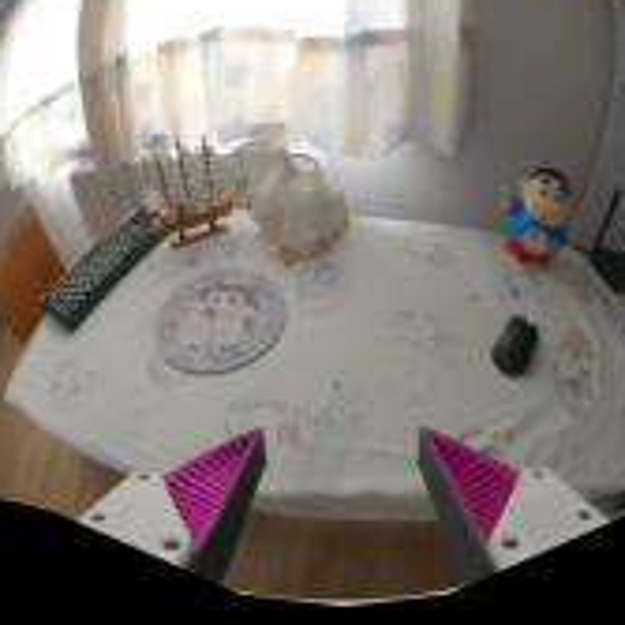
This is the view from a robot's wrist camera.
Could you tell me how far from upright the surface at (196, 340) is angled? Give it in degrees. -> 89
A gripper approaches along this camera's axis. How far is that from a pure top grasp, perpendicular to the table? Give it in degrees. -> 43
